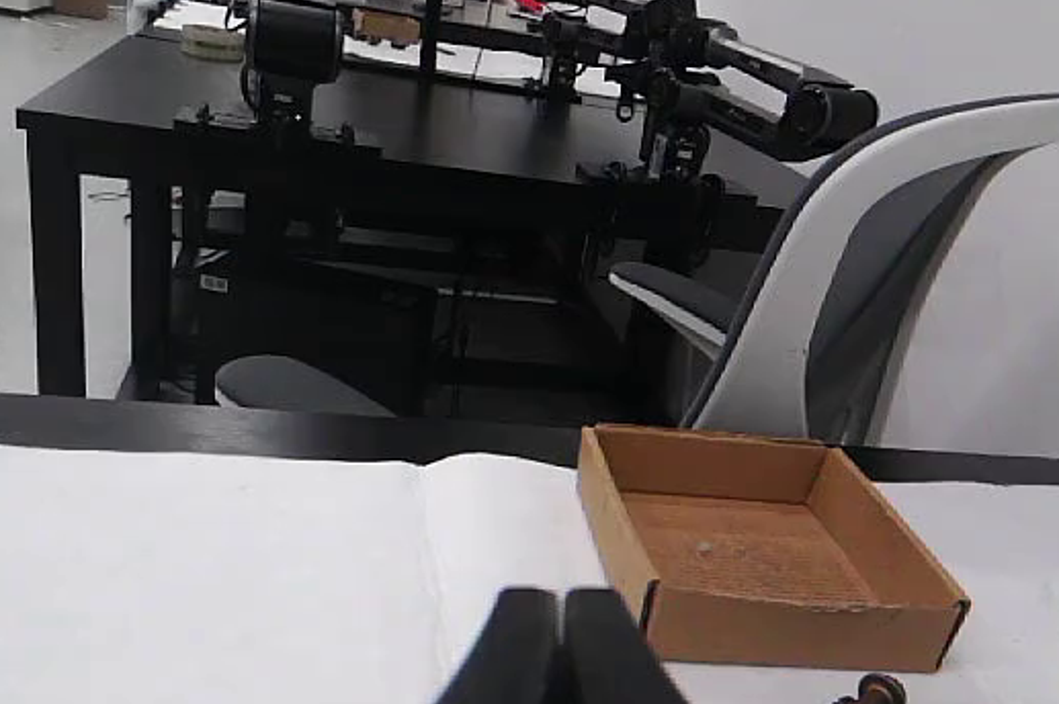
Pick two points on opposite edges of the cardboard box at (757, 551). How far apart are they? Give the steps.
True span ≈ 16.4 cm
Endpoints: (595, 539), (940, 565)
Span in pixels = √((940 − 595)² + (565 − 539)²) = 346 px
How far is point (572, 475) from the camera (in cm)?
58.9
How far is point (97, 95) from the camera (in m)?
1.370
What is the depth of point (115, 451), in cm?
53.3
